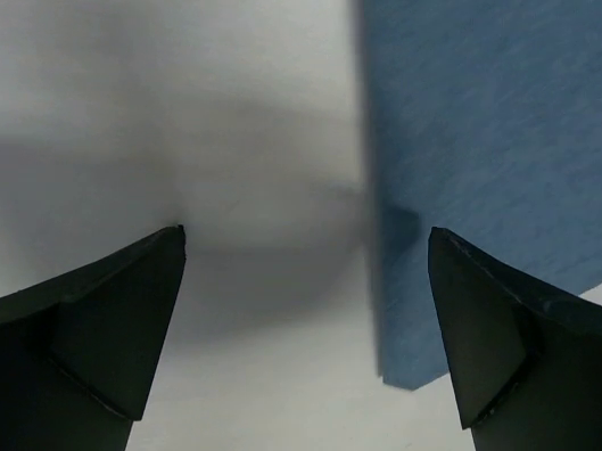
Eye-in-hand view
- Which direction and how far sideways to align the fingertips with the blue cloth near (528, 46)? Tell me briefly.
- Maybe 77 millimeters to the right.
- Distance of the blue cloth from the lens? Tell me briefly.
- Close to 153 millimeters.
